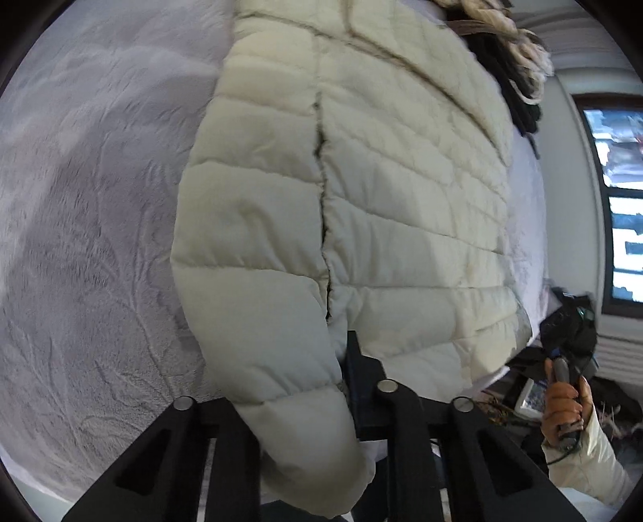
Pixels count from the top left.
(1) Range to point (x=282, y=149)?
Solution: 9.8 centimeters
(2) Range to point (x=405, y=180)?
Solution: 14.8 centimeters
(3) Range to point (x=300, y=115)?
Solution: 10.4 centimeters
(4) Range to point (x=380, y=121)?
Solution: 13.8 centimeters
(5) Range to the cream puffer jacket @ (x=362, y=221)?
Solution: 12.7 centimeters
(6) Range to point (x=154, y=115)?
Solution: 9.7 centimeters
